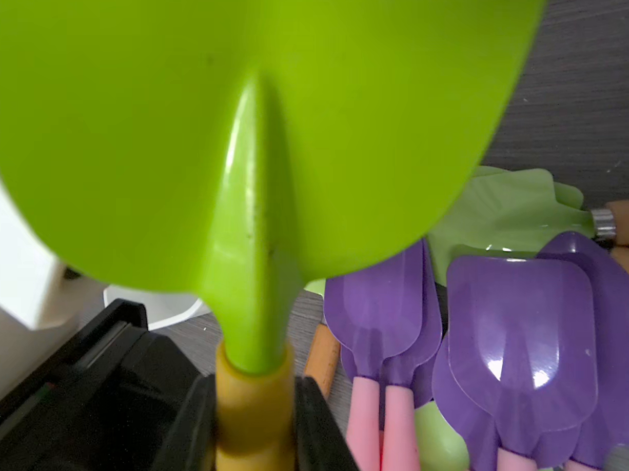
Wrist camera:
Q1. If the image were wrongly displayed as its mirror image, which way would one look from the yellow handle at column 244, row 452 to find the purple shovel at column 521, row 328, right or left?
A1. left

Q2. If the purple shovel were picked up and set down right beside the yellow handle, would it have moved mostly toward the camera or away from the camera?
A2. toward the camera

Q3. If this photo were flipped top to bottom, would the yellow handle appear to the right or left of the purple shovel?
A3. left

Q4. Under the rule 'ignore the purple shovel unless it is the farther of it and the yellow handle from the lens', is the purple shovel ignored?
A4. no

